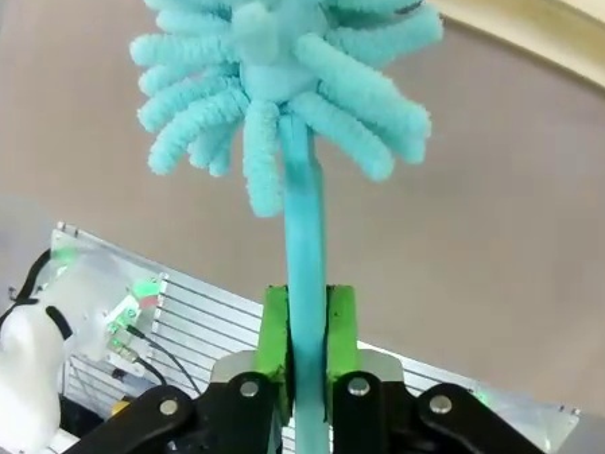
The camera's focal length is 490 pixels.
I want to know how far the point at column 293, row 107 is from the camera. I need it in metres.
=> 0.103
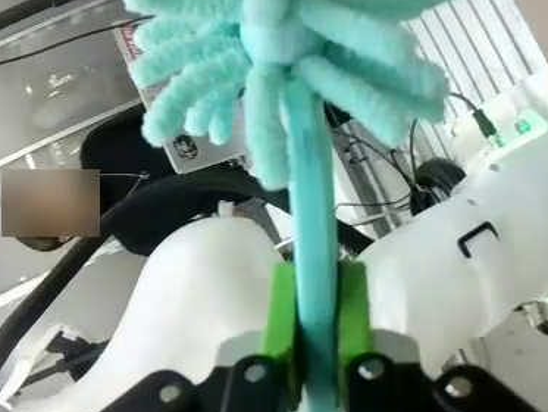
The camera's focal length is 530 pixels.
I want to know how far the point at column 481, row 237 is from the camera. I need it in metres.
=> 0.384
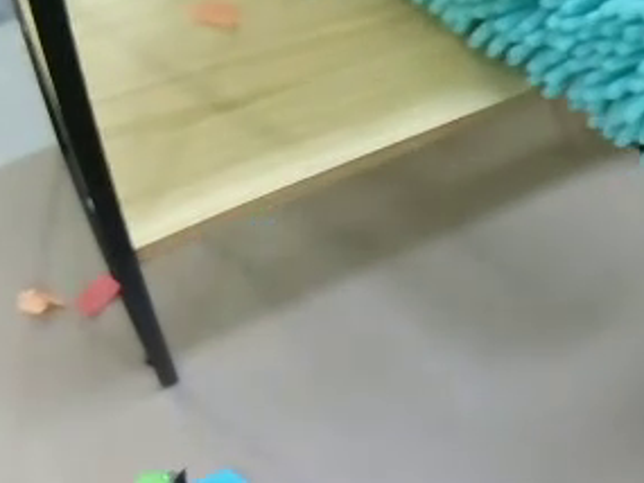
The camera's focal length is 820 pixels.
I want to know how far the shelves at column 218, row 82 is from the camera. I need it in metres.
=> 0.406
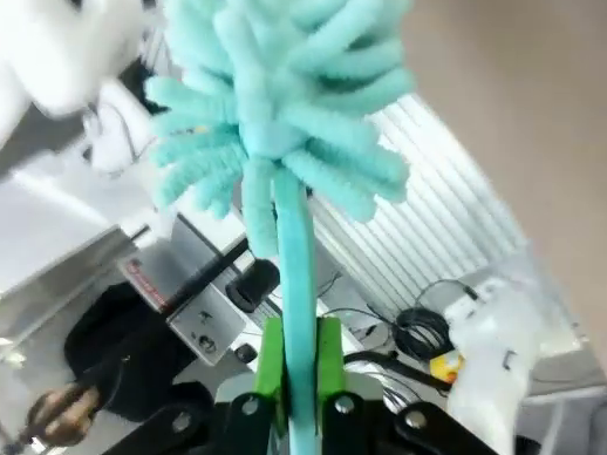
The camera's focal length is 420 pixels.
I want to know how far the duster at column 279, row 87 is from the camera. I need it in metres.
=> 0.097
